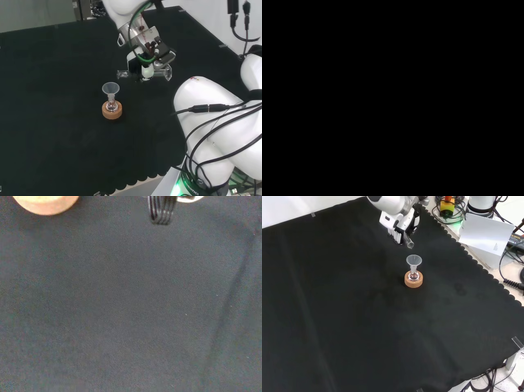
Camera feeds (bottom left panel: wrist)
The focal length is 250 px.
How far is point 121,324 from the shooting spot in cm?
27.6

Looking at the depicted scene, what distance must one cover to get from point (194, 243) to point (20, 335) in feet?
0.714

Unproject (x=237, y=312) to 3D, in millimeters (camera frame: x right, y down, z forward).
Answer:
(121, 21, 291)

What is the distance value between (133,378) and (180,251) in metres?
0.152

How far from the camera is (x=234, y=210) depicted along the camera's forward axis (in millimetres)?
302

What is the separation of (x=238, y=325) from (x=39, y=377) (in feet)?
0.743

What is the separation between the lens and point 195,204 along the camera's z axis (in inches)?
11.68

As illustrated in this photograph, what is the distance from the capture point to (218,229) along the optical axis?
29.8 cm

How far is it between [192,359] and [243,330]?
0.068 meters

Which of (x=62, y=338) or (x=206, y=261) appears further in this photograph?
(x=206, y=261)

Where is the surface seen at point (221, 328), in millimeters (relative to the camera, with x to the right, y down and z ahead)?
(102, 39, 287)

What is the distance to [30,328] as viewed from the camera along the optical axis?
265mm

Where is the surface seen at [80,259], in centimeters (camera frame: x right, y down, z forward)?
(-5.7, -3.9, 27.7)

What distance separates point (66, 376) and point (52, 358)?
0.024 metres

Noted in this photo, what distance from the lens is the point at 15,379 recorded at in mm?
259

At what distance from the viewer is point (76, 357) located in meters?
0.268

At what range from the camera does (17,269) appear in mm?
269

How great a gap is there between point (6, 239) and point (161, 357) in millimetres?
212

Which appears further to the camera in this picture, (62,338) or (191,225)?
(191,225)

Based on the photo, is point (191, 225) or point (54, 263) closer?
point (54, 263)

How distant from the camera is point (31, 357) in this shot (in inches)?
10.35
